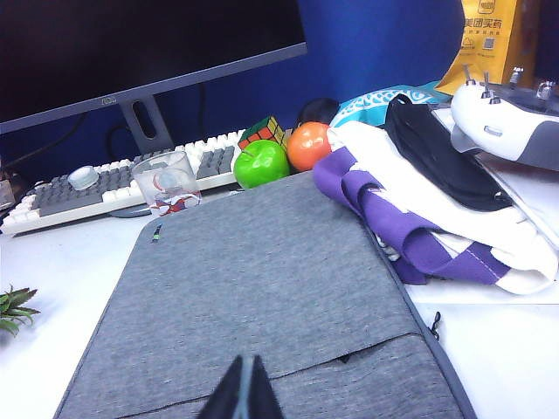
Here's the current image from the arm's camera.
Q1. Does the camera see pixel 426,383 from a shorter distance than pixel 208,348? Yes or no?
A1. Yes

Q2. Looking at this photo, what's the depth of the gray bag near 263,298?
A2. 35.5 cm

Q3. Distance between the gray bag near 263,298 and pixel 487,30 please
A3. 45.9 cm

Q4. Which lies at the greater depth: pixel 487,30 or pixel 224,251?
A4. Pixel 487,30

